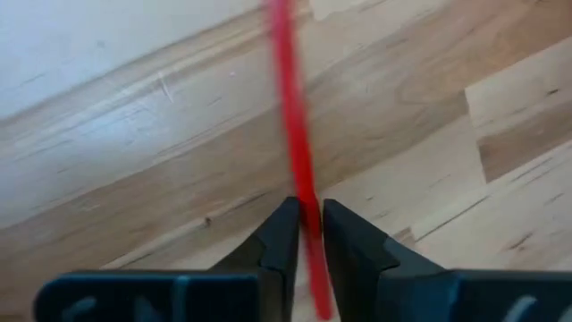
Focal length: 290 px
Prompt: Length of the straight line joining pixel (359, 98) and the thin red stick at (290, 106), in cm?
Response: 2.4

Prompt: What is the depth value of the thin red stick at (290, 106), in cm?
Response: 9.3

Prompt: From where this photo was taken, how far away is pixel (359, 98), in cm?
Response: 9.8

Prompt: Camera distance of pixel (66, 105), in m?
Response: 0.083

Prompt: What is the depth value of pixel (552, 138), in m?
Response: 0.116

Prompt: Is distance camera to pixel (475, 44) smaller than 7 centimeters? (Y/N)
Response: N

